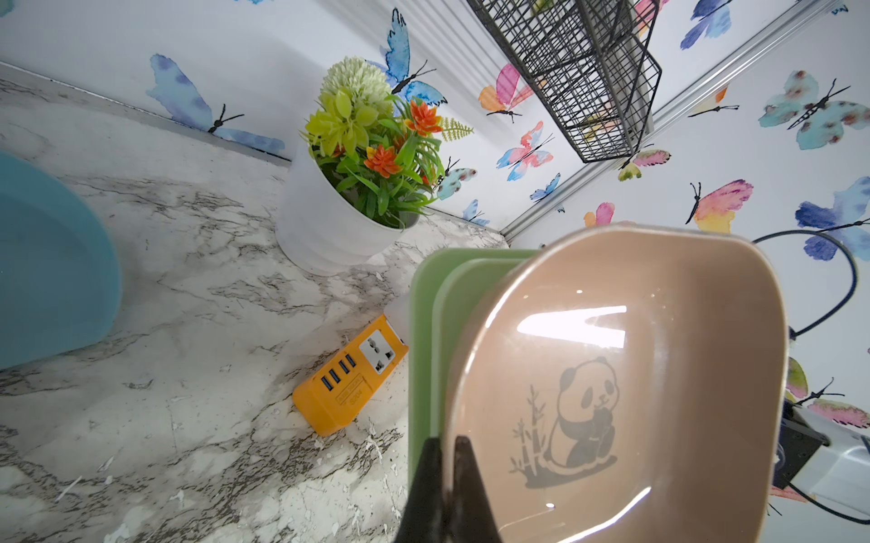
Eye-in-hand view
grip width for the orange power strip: 49 millimetres
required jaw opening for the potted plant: 113 millimetres
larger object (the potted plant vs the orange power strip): the potted plant
